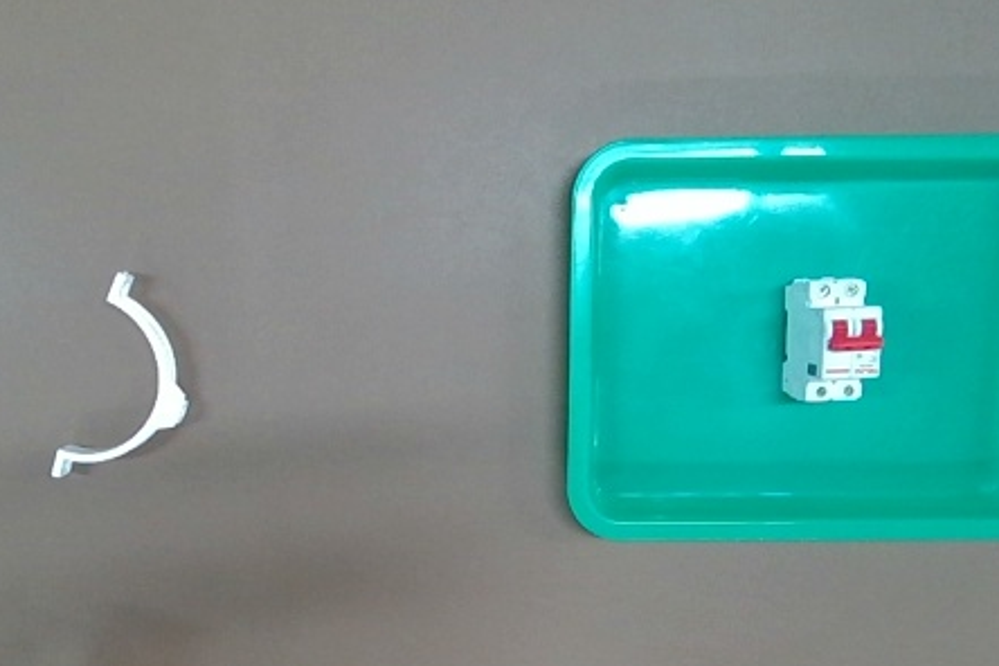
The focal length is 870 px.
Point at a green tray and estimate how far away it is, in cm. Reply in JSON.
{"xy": [968, 232], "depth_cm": 57.9}
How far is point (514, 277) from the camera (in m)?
0.59
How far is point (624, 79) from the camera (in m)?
0.57
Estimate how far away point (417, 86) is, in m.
0.57
